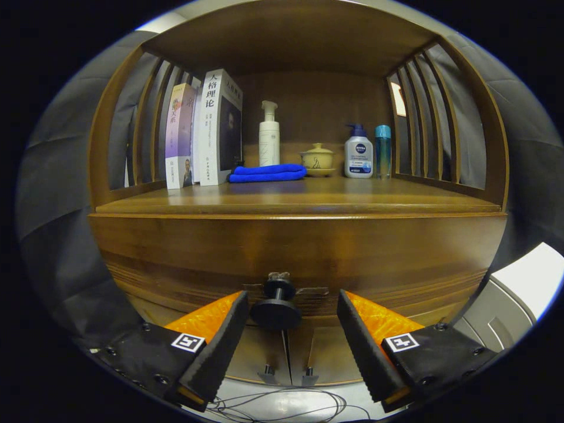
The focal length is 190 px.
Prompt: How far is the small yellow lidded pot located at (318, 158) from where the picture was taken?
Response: around 38.5 centimeters

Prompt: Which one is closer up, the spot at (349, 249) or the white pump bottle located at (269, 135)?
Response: the spot at (349, 249)

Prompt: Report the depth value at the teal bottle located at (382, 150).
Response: around 36.7 centimeters

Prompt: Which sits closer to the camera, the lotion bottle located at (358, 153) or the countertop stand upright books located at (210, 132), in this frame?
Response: the countertop stand upright books

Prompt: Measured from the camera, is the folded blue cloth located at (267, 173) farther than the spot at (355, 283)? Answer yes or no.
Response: yes

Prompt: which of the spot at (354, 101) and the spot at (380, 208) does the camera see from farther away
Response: the spot at (354, 101)

